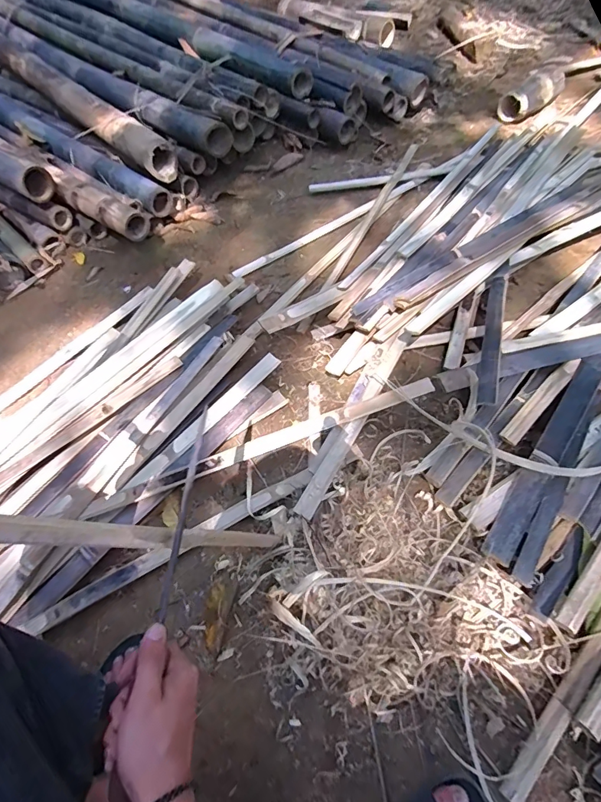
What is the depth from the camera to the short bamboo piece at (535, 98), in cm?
137.8
